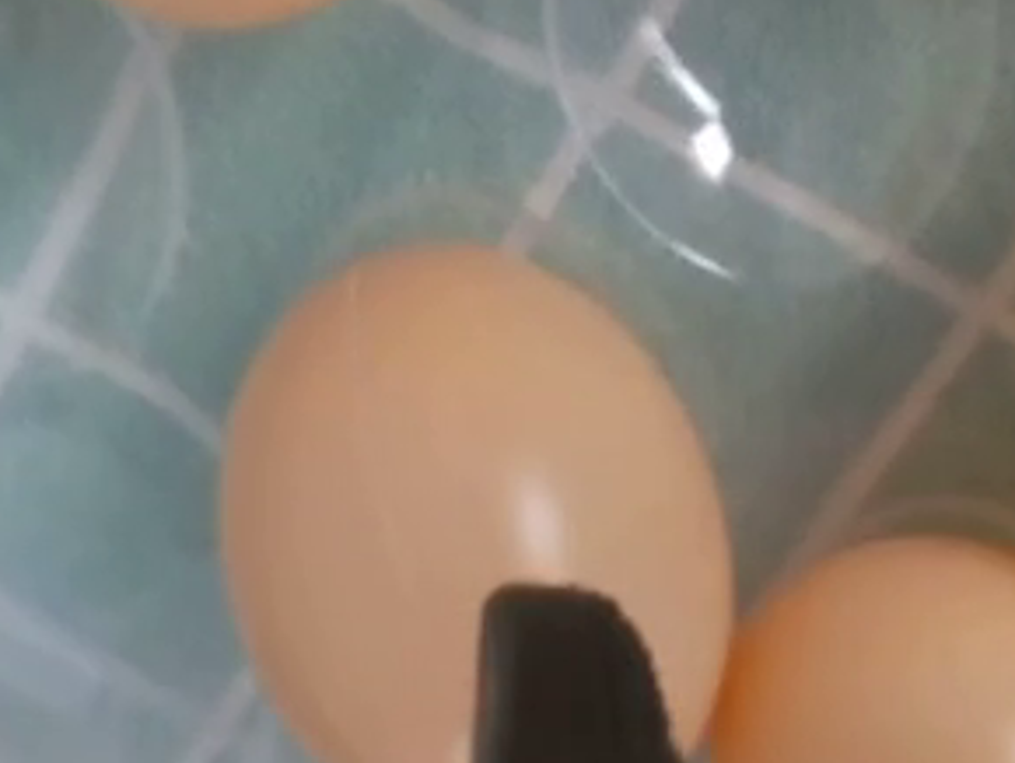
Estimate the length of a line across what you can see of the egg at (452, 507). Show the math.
True span ≈ 4.1 cm
Edges: (234, 591), (695, 415)
Span in pixels = √((695 - 234)² + (591 - 415)²) = 493 px
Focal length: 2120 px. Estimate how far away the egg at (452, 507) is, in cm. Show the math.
Depth = focal length · true span / span in pixels = 2120 · 4.1 / 493 = 17.6 cm
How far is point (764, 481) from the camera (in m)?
0.195
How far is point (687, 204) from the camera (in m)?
0.188
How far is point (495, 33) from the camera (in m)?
0.187
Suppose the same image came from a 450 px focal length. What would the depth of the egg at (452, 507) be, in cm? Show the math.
Depth = focal length · true span / span in pixels = 450 · 4.1 / 493 = 3.7 cm
